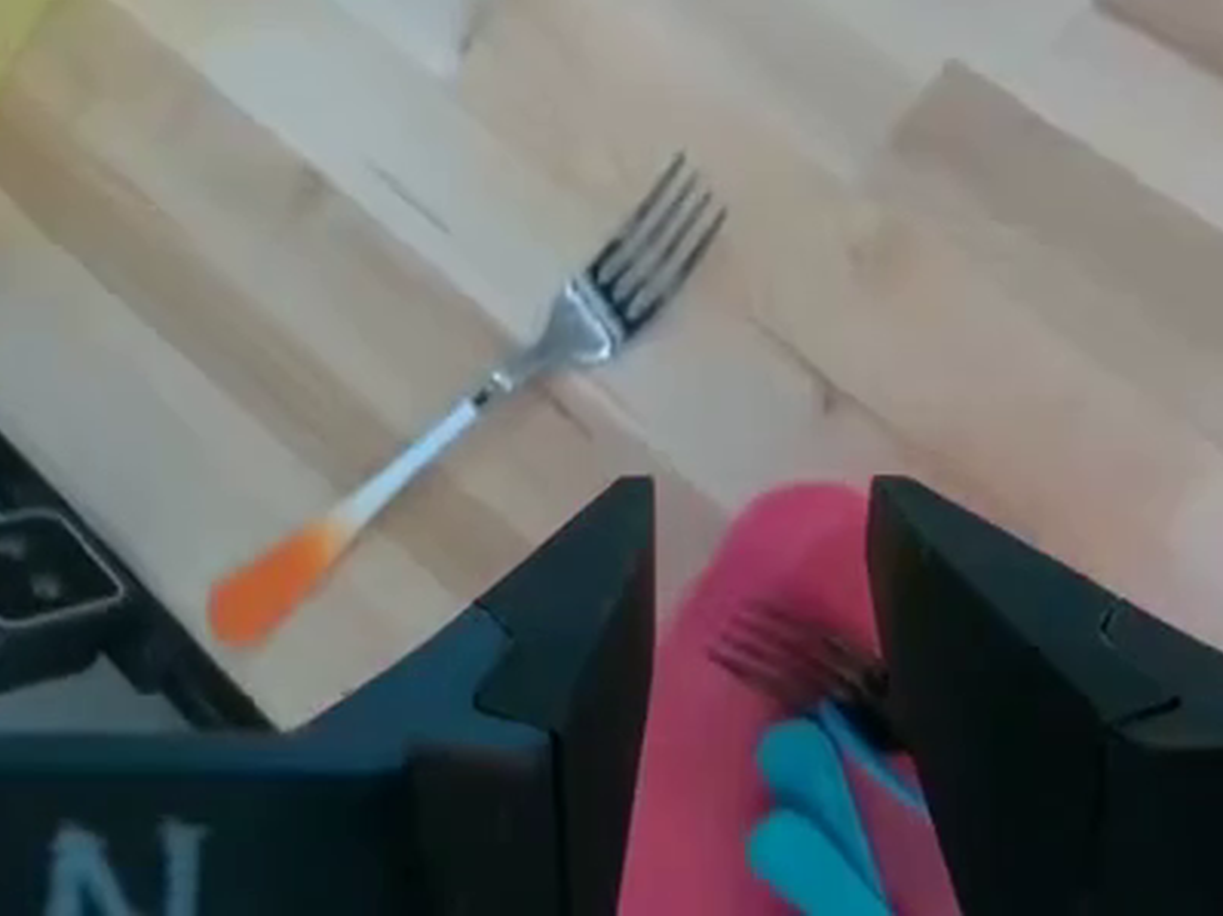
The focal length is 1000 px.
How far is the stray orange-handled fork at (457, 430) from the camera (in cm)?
30.8
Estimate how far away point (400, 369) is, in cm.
30.3
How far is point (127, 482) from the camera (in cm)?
32.5
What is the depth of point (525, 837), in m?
0.05
